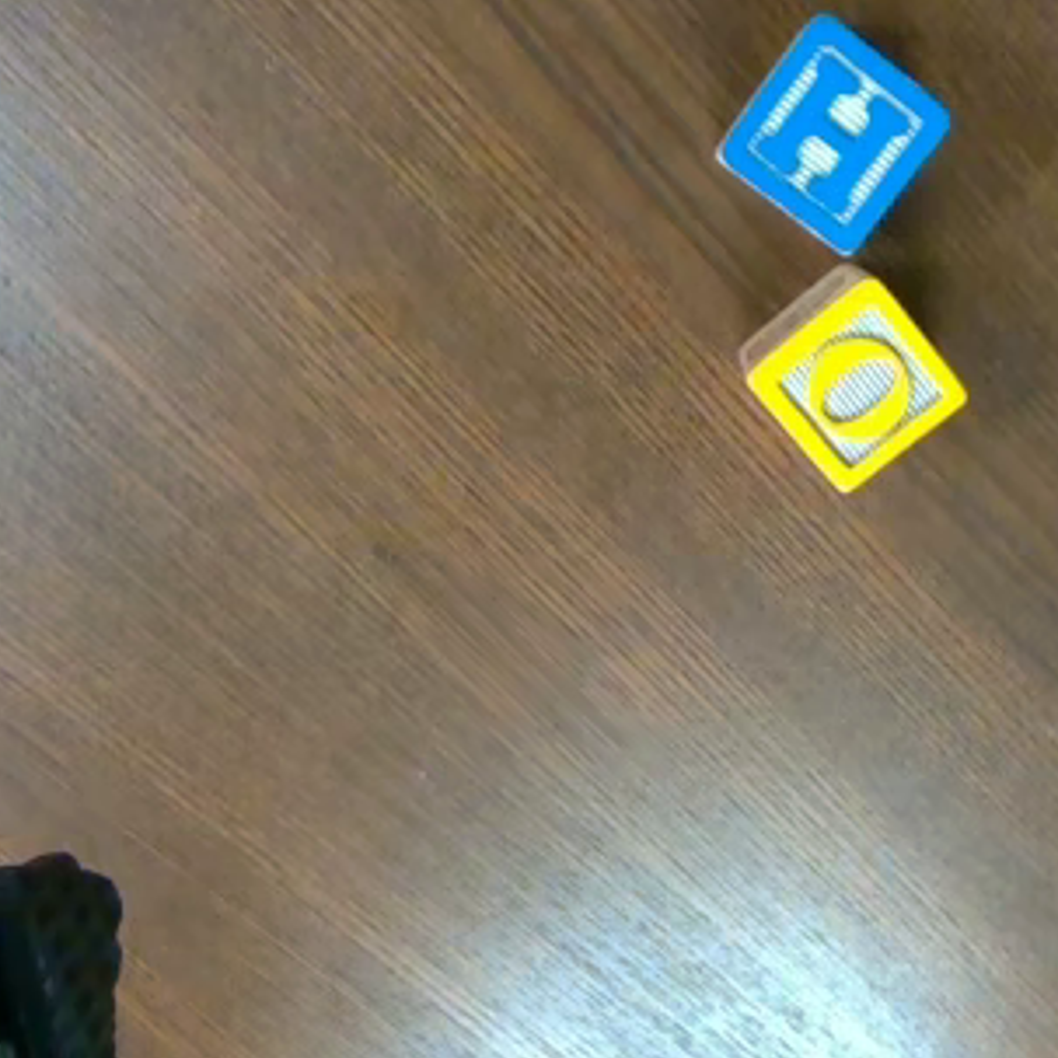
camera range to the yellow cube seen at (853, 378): 210 millimeters
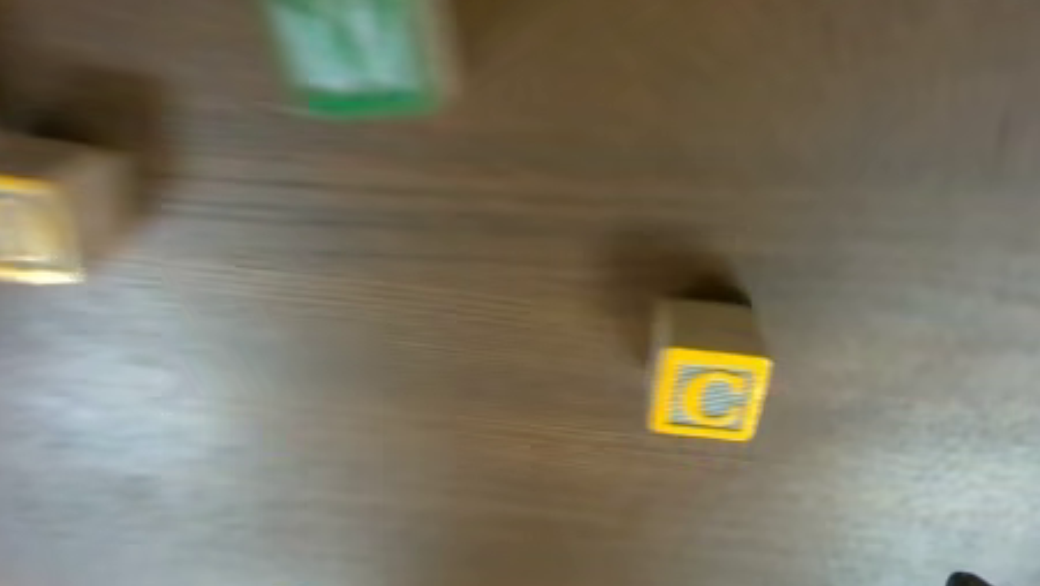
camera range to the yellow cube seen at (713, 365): 193 millimeters
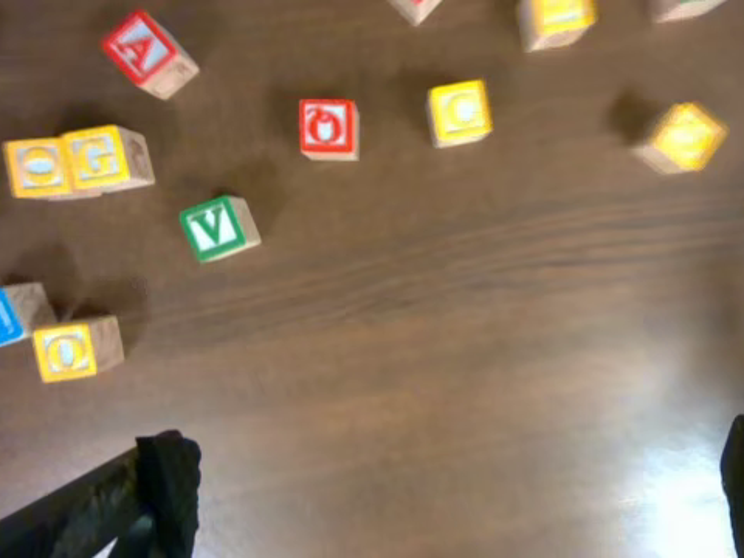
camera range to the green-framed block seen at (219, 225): 304 millimeters
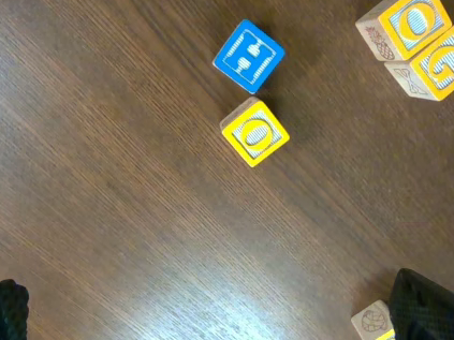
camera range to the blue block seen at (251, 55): 195 millimeters
